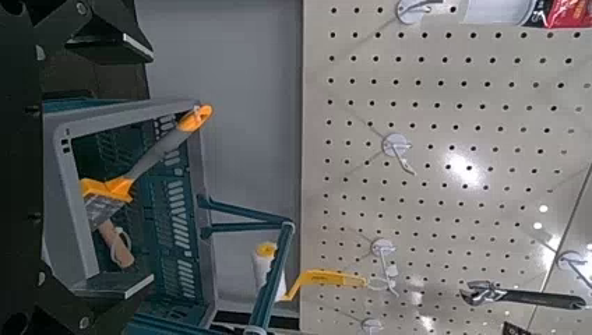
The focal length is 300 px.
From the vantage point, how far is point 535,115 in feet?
1.293

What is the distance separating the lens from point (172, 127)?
1.085 feet

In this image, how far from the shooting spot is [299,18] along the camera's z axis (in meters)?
0.419

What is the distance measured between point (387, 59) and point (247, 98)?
0.213 m

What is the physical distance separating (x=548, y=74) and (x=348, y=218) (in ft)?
1.060

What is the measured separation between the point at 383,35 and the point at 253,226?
11.65 inches

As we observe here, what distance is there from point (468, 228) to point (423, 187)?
0.326 ft

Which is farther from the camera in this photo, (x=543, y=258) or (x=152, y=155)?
(x=543, y=258)

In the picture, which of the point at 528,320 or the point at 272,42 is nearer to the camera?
the point at 272,42

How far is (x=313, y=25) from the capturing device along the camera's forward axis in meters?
0.394

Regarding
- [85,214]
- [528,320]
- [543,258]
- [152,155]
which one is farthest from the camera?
[528,320]

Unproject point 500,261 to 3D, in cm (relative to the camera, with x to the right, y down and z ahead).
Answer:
(32.2, 14.4, 47.7)

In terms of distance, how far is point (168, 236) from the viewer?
0.405 m

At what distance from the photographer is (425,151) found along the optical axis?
1.412ft

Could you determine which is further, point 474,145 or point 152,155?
point 474,145

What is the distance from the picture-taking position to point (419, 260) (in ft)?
1.625

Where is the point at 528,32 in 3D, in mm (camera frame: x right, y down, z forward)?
(278, -168, 363)

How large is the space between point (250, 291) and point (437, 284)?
1.167 feet

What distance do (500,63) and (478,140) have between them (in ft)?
0.330

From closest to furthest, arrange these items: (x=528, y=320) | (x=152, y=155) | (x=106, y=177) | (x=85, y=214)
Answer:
(x=85, y=214) → (x=152, y=155) → (x=106, y=177) → (x=528, y=320)

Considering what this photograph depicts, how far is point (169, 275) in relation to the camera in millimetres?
423

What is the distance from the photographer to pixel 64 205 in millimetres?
178

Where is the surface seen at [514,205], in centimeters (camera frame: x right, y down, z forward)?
(31.8, 5.1, 44.1)
